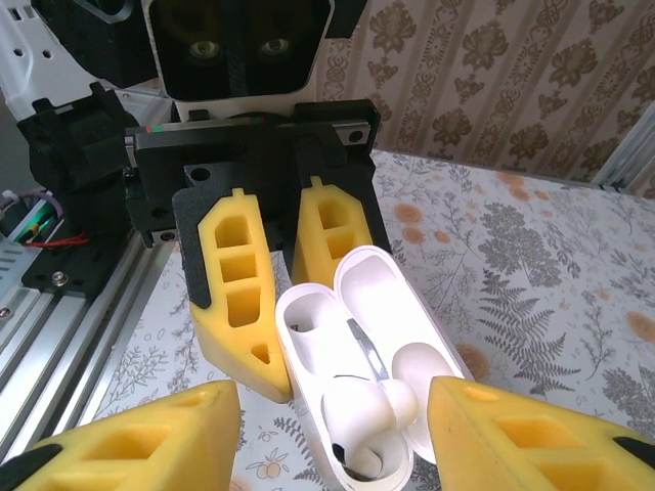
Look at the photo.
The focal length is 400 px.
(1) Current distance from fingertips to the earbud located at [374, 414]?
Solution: 10 mm.
